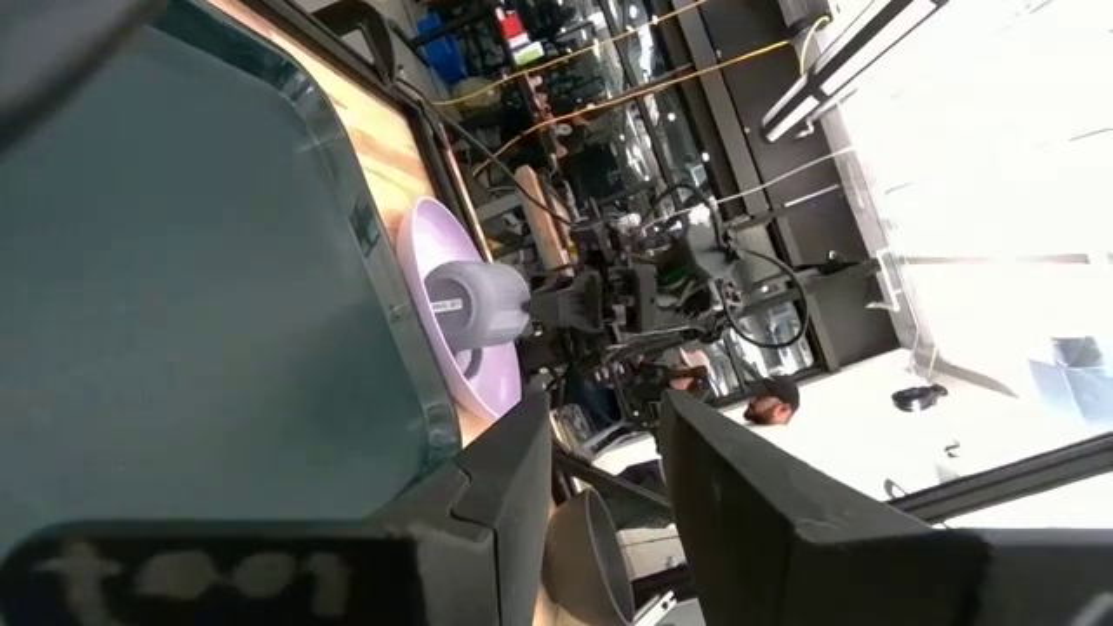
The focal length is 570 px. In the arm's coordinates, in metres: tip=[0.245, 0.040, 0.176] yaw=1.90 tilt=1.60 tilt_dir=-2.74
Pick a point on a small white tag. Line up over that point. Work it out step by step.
Small white tag: pixel (446, 305)
Going straight down, the gripper lands: left of the picture
Offset right in the picture ≈ 0.032 m
Offset up in the picture ≈ 0.413 m
Picture right, in the arm's axes = (cos(yaw), sin(yaw)) = (cos(1.90), sin(1.90)) = (-0.323, 0.946)
Picture up, in the arm's axes = (-sin(yaw), cos(yaw)) = (-0.946, -0.323)
Move = offset right × picture right + offset up × picture up = 0.032 × (-0.323, 0.946) + 0.413 × (-0.946, -0.323) = (-0.401, -0.103) m
Target = tip + move = (0.245, 0.040) + (-0.401, -0.103) = (-0.156, -0.063) m
Distance to move = √((-0.401)² + (-0.103)²) = 0.414 m
Already lined up (within 0.02 m)? 0.414 ≥ 0.02, so no
